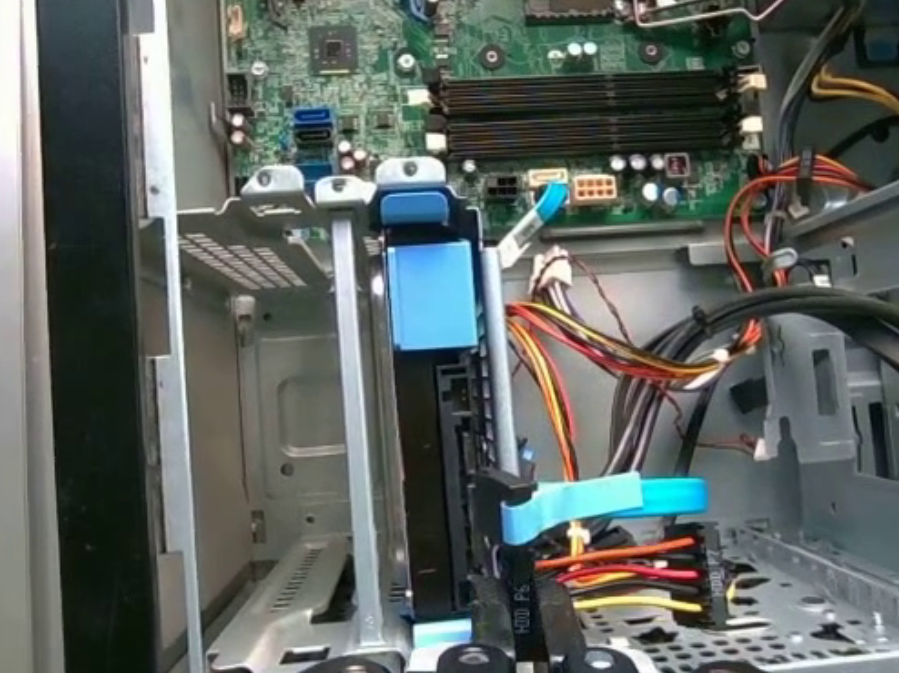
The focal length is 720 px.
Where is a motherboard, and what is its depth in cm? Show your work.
Position in the image: (450, 26)
Edge pixels: (226, 61), (748, 61)
Size in the image = 748 - 226 = 522 px
Real size ~ 24.1 cm
Distance from the camera = focal length * real size / size in the image = 720 * 24.1 / 522 = 33.2 cm
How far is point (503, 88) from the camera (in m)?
0.325
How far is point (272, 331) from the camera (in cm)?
33.1
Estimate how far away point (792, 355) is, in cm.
28.8
